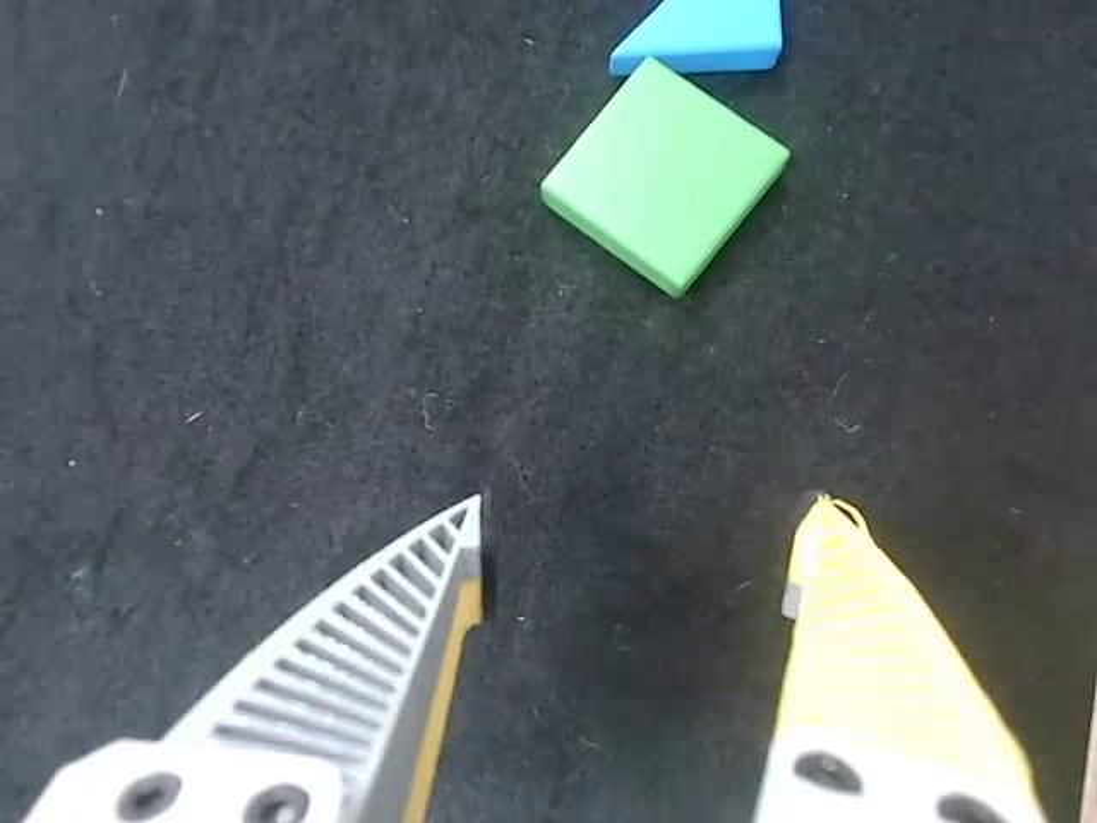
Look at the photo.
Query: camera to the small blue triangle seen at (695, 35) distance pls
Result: 16.1 centimeters
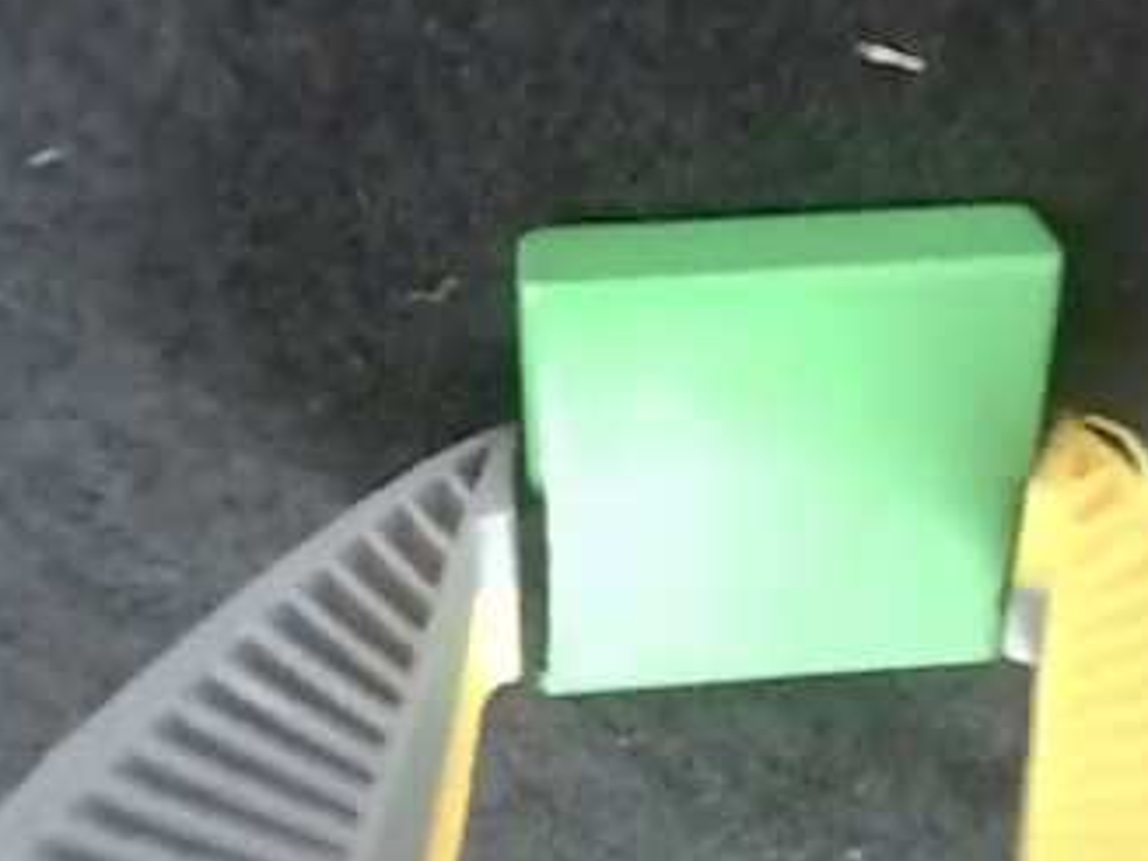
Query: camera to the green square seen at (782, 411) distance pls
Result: 10.3 centimeters
